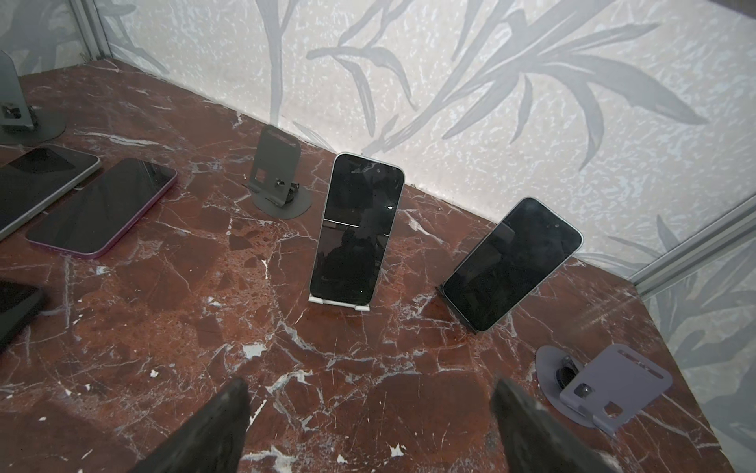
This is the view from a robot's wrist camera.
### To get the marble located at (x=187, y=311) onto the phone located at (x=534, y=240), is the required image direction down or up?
Up

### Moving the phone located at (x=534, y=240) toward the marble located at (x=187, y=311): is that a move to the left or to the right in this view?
Left

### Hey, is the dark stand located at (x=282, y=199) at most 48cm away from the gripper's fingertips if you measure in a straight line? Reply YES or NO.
YES

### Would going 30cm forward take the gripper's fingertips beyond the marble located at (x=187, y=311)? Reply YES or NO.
YES

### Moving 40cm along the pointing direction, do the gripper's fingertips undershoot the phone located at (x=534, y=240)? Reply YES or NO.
NO

